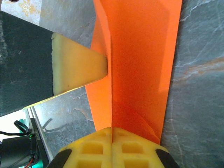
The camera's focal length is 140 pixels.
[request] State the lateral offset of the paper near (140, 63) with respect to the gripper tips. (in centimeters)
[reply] 1.7 to the right
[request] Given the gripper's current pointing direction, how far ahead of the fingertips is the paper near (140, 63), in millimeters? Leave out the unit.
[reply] 19
